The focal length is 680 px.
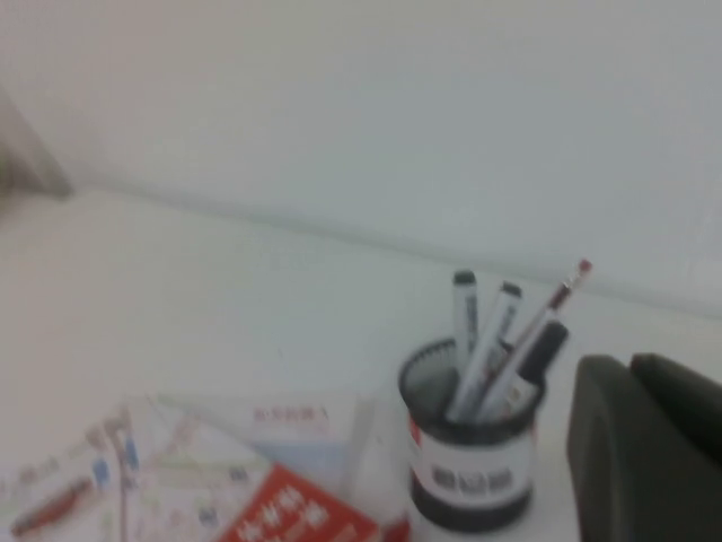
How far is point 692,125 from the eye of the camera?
20.85 inches

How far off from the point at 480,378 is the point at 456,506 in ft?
0.282

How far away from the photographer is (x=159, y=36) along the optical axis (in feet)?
2.423

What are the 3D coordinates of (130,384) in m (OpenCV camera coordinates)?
(-0.203, 0.097, 0.628)

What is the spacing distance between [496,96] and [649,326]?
0.818 ft

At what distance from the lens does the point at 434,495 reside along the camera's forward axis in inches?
17.43

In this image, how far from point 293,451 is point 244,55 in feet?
1.329

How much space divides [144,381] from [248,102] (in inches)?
12.39

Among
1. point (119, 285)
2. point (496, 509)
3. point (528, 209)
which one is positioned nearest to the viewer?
point (496, 509)

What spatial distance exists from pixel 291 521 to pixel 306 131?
0.418 meters

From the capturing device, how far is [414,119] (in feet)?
2.139

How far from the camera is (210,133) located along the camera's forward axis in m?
0.796

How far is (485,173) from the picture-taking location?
65.1 cm

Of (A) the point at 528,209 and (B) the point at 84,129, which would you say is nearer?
(A) the point at 528,209

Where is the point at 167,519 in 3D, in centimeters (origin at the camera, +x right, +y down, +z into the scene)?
(-12.9, 16.9, 47.9)

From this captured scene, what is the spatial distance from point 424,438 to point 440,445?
0.46 inches

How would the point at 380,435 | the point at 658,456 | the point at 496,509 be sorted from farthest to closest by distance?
the point at 380,435 > the point at 496,509 > the point at 658,456

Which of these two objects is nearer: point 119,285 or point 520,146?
point 520,146

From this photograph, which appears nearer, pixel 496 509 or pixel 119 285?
pixel 496 509

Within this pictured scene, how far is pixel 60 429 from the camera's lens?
1.913 feet

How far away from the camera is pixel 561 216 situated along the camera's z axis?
63.5 cm

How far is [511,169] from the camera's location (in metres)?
0.633

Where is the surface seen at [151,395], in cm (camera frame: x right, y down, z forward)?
(-17.8, 10.4, 60.9)
